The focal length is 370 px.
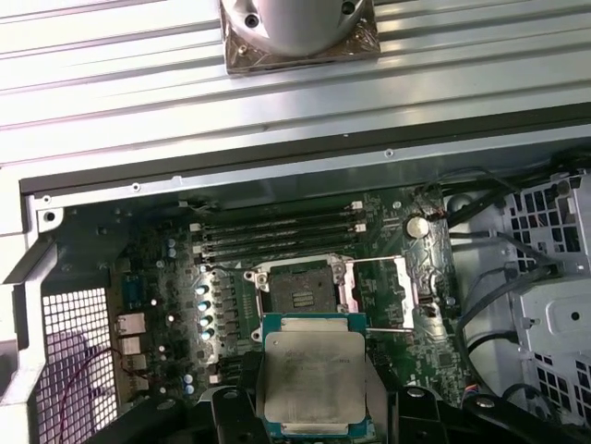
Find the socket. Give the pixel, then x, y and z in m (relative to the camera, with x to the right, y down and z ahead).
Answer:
(300, 291), at (0.007, 0.060, 0.336)

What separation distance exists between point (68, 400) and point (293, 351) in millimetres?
184

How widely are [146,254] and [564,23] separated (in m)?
0.470

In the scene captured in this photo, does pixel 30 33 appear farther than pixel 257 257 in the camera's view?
Yes

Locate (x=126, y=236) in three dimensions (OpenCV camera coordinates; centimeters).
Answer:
(-13.7, 0.8, 30.1)

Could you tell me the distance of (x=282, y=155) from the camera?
0.196m

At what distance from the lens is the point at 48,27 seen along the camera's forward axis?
37.6 cm

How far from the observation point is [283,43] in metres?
0.352

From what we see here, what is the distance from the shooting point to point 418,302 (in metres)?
0.331

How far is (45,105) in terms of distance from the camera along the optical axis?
0.371m

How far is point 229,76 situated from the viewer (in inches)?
14.94

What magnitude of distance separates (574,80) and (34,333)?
0.497 m

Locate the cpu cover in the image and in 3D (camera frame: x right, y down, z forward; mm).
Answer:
(387, 291), at (87, 60, 338)

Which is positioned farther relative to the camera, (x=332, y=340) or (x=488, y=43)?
(x=488, y=43)

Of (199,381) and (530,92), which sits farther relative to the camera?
(530,92)

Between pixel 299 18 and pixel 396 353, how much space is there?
31.3 cm

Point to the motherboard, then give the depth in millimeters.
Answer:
[167, 268], 343 millimeters

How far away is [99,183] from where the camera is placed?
199 mm

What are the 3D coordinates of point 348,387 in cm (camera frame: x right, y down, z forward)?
(2.3, 6.8, 15.4)

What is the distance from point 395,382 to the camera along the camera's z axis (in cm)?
12.3
